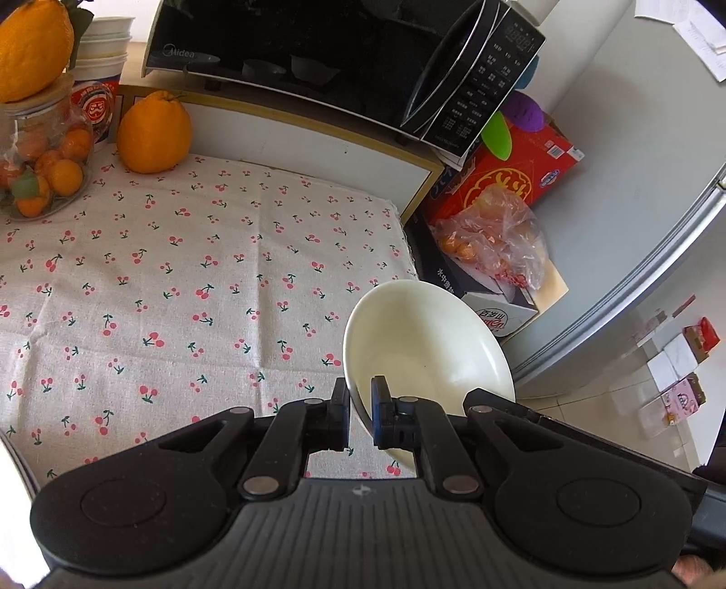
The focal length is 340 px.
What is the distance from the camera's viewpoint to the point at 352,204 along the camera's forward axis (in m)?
0.455

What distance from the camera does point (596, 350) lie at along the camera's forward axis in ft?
2.238

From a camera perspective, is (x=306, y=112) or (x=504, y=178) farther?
(x=504, y=178)

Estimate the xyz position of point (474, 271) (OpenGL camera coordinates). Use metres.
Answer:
(0.232, 0.073, -0.652)

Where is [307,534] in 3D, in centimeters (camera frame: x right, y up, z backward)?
(-0.9, -3.8, -4.7)

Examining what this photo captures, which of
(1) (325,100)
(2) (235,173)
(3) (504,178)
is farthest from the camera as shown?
(3) (504,178)

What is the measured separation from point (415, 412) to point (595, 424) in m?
1.346

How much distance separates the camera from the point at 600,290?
58.1 cm

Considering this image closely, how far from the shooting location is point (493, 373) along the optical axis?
0.188 m

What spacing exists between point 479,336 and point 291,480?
159mm

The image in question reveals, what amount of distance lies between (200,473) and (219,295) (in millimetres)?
235

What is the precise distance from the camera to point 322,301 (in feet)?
1.062

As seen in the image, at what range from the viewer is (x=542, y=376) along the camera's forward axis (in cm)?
72.0

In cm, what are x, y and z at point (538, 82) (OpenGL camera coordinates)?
(44.6, 56.1, -61.3)

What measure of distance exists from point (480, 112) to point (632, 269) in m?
0.448

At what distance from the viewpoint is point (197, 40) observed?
0.793 feet

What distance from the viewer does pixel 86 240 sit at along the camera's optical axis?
231mm

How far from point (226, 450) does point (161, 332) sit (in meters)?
0.197

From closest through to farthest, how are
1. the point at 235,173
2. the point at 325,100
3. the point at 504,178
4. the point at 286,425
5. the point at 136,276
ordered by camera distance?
the point at 286,425
the point at 136,276
the point at 325,100
the point at 235,173
the point at 504,178

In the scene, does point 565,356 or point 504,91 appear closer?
point 504,91

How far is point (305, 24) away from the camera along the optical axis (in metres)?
0.263

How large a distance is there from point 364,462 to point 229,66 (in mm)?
412

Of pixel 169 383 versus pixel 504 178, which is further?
pixel 504 178
